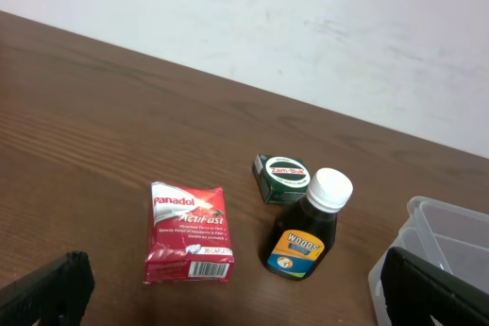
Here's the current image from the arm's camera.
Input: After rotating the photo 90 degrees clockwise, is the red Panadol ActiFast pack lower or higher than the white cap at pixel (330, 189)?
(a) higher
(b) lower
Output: a
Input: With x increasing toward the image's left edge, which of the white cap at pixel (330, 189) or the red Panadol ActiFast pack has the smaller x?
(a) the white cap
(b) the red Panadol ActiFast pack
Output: a
